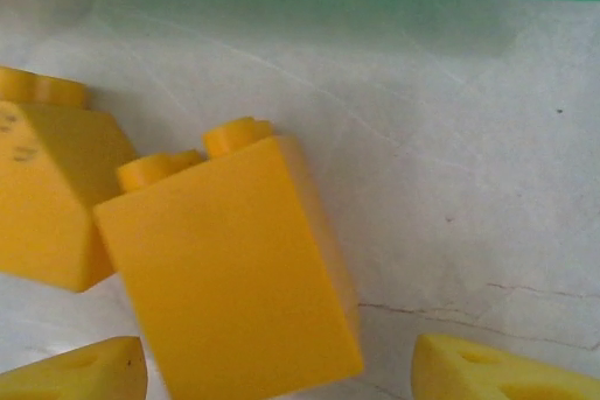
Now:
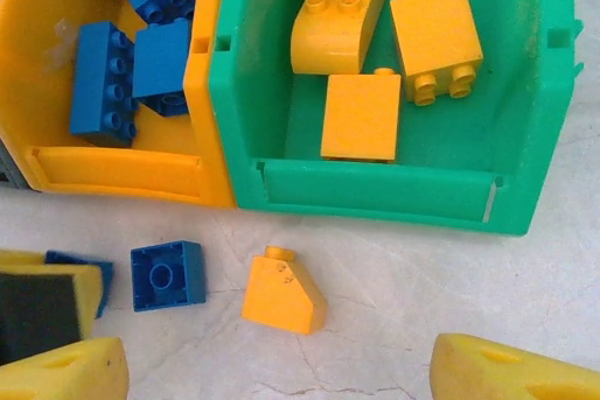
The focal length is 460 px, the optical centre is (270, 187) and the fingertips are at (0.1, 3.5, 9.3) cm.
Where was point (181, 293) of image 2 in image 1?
out of view
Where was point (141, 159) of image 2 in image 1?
out of view
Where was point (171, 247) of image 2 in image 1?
out of view
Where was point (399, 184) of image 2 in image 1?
out of view
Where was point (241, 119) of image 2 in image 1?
out of view
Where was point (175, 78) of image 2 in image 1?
out of view
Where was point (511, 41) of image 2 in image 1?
out of view
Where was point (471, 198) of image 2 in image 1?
out of view
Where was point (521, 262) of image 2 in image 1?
[571, 84]
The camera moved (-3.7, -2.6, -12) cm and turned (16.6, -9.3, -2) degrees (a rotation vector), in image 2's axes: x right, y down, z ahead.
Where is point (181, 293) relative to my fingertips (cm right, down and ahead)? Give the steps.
Same point in image 1: out of view, so can't triangulate
Estimated depth ~ 23.2 cm
Right of the camera = (x - centre x) * depth / focal length = (181 - 270) * 23.2 / 460 = -4.5 cm
Down from the camera = (y - centre y) * depth / focal length = (293 - 187) * 23.2 / 460 = 5.3 cm
From the fingertips = (right, down, depth) - fingertips = (-4.5, 5.3, 23.2) - (0.1, 3.5, 9.3) = (-4.6, 1.8, 13.9) cm
Between the fingers? no
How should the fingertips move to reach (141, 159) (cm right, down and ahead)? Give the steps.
Same point in image 1: out of view, so can't triangulate
Estimated depth ~ 21.4 cm
Right of the camera = (x - centre x) * depth / focal length = (141 - 270) * 21.4 / 460 = -6.0 cm
Down from the camera = (y - centre y) * depth / focal length = (159 - 187) * 21.4 / 460 = -1.3 cm
From the fingertips = (right, down, depth) - fingertips = (-6.0, -1.3, 21.4) - (0.1, 3.5, 9.3) = (-6.1, -4.8, 12.1) cm
Between the fingers? no
